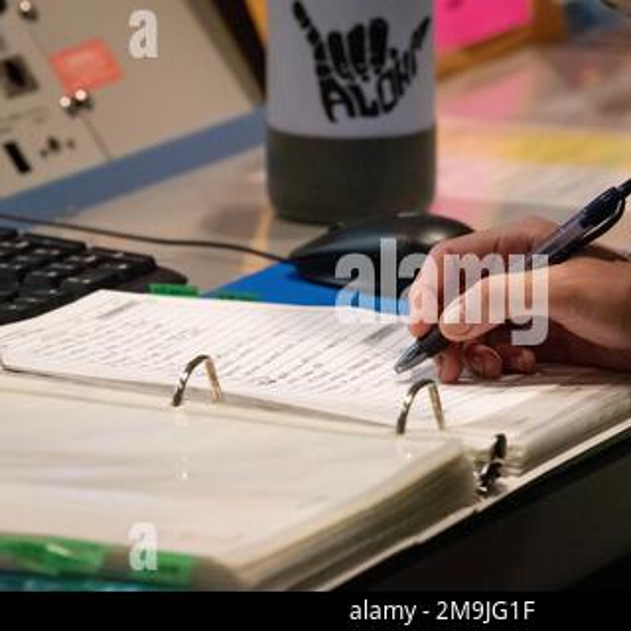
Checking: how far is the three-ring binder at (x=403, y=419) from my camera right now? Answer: 1.23 meters
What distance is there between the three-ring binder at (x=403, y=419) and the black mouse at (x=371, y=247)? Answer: 0.29 meters
